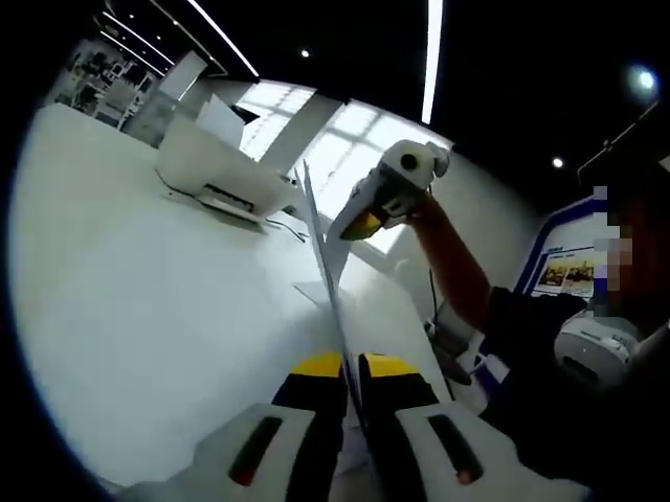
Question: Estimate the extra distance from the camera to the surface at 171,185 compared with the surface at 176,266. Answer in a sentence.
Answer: The gap is 17 cm.

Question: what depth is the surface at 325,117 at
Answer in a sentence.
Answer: The surface at 325,117 sits about 289 cm away.

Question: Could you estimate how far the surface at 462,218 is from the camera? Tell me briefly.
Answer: 242 cm, roughly.

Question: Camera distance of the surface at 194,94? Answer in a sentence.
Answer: Its depth is about 375 cm.

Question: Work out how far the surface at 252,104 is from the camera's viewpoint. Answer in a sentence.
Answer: The camera is 329 cm from the surface at 252,104.

